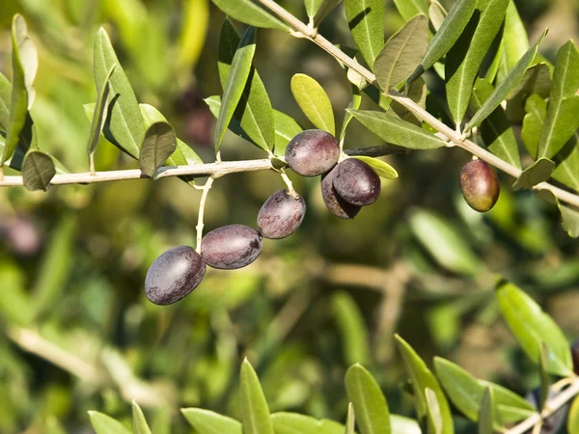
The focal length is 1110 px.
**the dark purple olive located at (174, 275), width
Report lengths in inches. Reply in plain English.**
To fit around the dark purple olive located at (174, 275), the fingers should spread 0.5 in.

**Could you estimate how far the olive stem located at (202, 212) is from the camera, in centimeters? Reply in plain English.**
The depth of the olive stem located at (202, 212) is 33.7 cm.

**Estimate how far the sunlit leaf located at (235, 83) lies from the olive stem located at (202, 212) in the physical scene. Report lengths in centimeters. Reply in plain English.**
Between the olive stem located at (202, 212) and the sunlit leaf located at (235, 83), the distance is 4.1 cm.

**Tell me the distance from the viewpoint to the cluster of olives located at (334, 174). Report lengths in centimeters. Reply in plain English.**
The cluster of olives located at (334, 174) lies at roughly 32.9 cm from the camera.

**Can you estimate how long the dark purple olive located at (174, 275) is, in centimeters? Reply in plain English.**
Based on the photo, the length of the dark purple olive located at (174, 275) is estimated at 2.0 cm.

